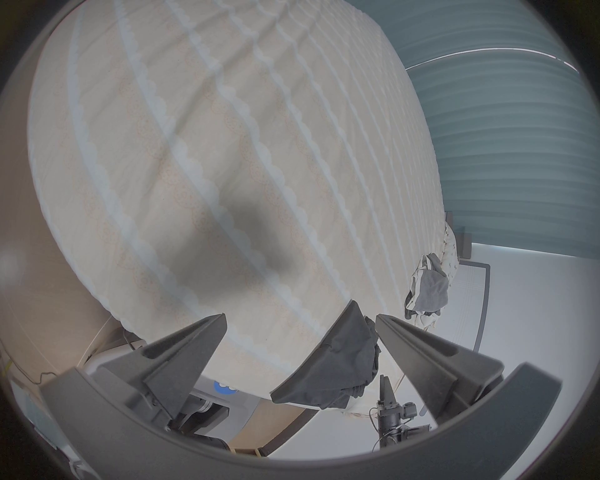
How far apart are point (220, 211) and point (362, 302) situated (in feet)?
1.01

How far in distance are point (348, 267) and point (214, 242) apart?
0.703ft

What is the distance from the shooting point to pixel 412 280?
0.53 m

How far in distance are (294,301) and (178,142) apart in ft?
0.72

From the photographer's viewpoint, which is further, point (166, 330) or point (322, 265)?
point (322, 265)

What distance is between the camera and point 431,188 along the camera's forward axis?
66.5cm

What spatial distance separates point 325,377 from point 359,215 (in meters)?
0.30

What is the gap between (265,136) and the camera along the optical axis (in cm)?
16.2

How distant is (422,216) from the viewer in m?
0.56

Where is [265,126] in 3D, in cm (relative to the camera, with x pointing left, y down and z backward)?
(3.9, -12.9, -15.9)

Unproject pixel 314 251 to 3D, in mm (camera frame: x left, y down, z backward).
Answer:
(-20, 15, -220)

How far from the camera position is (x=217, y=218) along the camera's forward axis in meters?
0.14

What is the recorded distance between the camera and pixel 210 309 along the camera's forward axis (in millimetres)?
143

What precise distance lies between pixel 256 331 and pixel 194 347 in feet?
0.43

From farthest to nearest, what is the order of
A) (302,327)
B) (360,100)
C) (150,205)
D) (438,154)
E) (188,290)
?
1. (438,154)
2. (360,100)
3. (302,327)
4. (188,290)
5. (150,205)

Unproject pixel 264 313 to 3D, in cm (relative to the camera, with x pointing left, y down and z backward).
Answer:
(4.1, 8.7, -18.1)

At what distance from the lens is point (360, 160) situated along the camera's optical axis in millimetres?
268

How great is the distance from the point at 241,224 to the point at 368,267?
26.2 centimetres

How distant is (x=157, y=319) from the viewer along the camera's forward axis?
0.11 m

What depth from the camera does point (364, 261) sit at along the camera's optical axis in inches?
11.82

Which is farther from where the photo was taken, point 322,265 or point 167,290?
point 322,265

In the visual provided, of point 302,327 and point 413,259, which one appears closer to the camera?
point 302,327

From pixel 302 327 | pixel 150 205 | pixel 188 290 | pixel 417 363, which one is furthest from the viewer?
pixel 302 327
